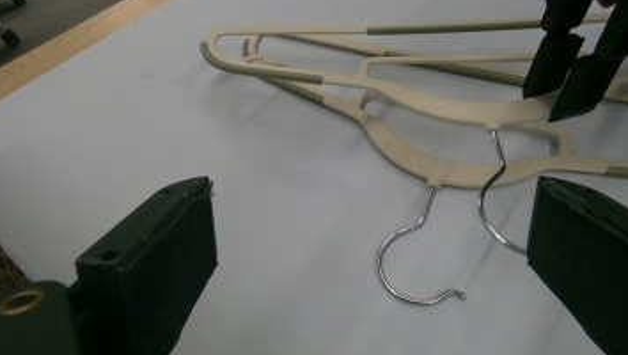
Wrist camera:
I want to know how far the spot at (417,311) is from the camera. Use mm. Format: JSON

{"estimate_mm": 206}

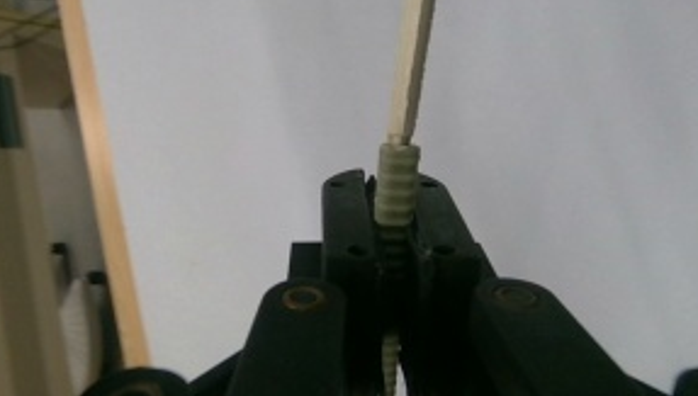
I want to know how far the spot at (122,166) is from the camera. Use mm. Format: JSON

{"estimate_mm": 453}

